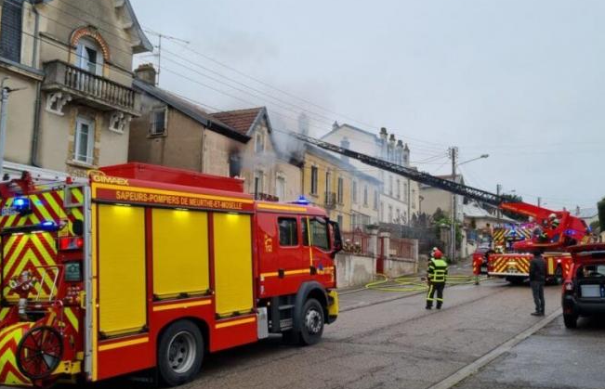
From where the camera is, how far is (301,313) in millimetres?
9538

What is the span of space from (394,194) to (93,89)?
36317 millimetres

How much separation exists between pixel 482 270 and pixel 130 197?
23.5 m

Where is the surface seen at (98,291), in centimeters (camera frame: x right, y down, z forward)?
(-218, 103, 617)

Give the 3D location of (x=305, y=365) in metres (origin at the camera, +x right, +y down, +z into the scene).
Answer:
(0.04, 2.47, 8.29)

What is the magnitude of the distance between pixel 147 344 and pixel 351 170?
3699 centimetres

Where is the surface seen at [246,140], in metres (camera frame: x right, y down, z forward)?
(-2.61, -2.53, 26.95)

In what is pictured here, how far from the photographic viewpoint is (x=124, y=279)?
6.50 meters

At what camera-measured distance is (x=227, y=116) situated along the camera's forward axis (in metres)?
28.8

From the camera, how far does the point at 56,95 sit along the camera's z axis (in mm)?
18402

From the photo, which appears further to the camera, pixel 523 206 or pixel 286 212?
pixel 523 206

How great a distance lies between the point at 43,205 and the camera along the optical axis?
6628 mm

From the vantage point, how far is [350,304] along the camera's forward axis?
53.6 ft

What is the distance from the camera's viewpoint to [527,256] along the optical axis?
2088cm

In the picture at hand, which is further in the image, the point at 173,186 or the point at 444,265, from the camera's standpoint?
the point at 444,265

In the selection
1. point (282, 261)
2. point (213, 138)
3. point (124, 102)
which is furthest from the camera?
point (213, 138)

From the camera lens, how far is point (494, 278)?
25.9m

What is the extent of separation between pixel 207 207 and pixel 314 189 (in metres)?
28.8

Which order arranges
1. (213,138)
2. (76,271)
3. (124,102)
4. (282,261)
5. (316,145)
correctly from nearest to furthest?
(76,271), (282,261), (124,102), (213,138), (316,145)

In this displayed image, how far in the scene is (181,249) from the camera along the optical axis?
737 centimetres

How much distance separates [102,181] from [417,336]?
666cm

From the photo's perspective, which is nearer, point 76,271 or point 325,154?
point 76,271

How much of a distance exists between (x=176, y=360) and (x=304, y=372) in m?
1.74
